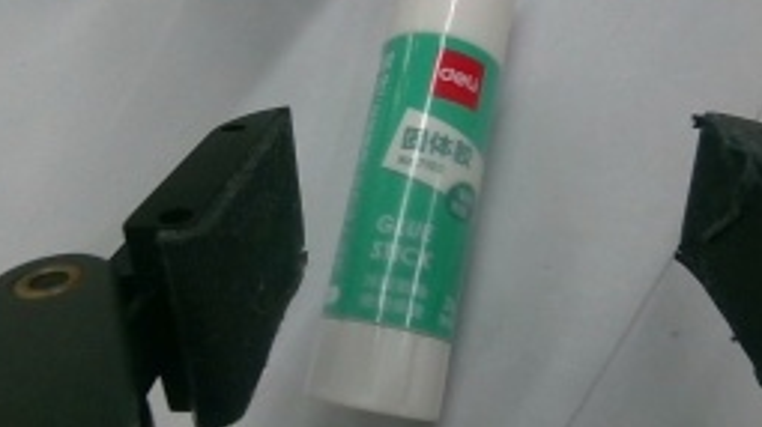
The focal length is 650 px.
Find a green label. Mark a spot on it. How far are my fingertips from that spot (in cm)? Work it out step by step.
Where the fingertips would meet: at (479, 189), depth: about 10.8 cm
Green label: at (422, 180), depth: about 11.8 cm
Forward = object depth - fingertip depth = 11.8 - 10.8 = 1.0 cm
Right of the fingertips: about -1.0 cm
Down from the fingertips: about -0.2 cm
Total distance = sqrt(forward^2 + right^2 + down^2) = sqrt(1.0^2 + (-1.0)^2 + (-0.2)^2) = 1.4 cm
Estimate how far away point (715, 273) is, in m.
0.103
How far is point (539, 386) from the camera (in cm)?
13.2
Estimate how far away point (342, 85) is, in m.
0.150
